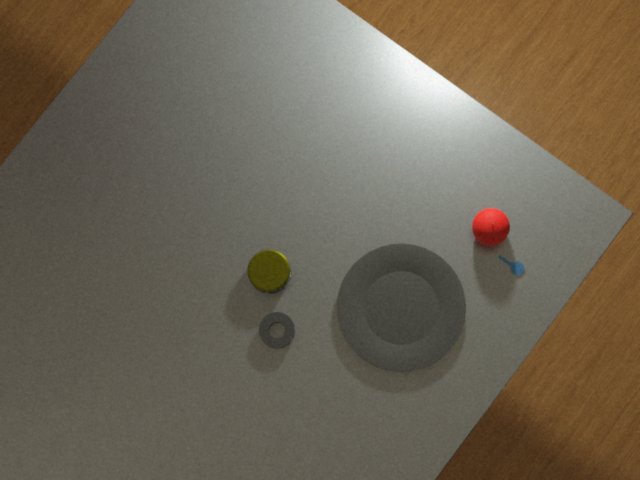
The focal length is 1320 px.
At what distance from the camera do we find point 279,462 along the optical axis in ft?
8.40

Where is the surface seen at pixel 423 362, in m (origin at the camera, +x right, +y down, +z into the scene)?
(0.202, 0.239, 2.565)

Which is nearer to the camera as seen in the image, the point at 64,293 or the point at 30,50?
the point at 64,293

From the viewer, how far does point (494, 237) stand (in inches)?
100.53

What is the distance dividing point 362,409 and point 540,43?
4.447ft

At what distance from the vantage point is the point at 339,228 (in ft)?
8.64

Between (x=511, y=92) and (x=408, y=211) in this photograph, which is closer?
(x=408, y=211)

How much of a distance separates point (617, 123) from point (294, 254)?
121.5cm

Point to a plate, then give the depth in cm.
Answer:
(401, 307), 259.6 cm

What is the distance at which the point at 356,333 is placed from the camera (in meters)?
2.58

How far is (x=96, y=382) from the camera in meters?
2.61

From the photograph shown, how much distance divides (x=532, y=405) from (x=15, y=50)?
1669mm

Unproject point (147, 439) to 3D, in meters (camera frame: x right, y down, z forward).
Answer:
(-0.338, 0.391, 2.582)

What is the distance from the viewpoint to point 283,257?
2.59m

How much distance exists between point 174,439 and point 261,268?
376mm

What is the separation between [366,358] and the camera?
2.57 meters

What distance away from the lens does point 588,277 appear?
3.39 meters
